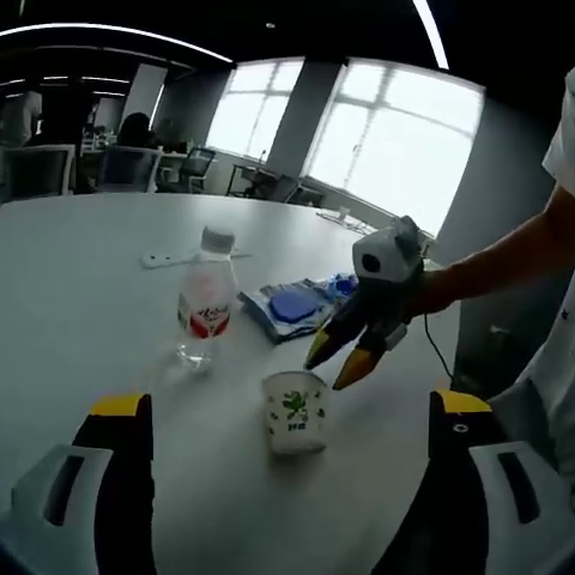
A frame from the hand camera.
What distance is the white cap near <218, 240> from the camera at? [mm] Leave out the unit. 224
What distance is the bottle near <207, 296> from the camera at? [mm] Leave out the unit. 237
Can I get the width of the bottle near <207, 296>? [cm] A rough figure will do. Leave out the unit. 5
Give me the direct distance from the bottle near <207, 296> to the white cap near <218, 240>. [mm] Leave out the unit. 56
